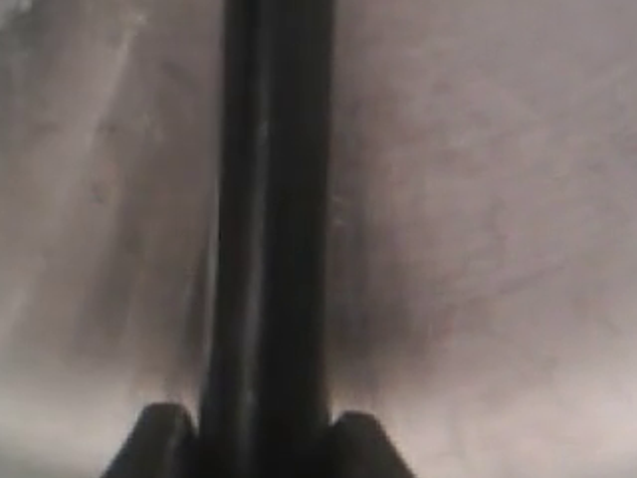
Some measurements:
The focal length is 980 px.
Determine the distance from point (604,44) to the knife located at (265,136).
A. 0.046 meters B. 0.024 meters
A. 0.046 meters

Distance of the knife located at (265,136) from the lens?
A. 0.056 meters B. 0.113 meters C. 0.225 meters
B. 0.113 meters

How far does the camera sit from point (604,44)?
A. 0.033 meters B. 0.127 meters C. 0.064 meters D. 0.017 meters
B. 0.127 meters

